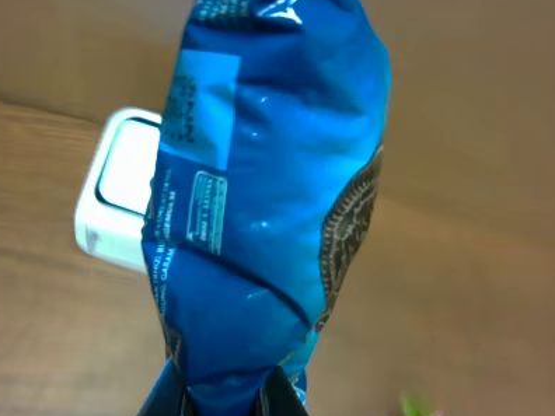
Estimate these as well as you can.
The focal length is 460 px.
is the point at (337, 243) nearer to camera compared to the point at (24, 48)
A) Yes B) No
A
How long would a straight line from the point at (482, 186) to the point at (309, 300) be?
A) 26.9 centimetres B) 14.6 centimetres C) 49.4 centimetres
C
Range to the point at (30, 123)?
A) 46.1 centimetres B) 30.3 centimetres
A
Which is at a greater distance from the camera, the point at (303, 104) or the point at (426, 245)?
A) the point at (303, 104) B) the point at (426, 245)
B
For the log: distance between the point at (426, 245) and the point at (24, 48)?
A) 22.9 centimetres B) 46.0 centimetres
B
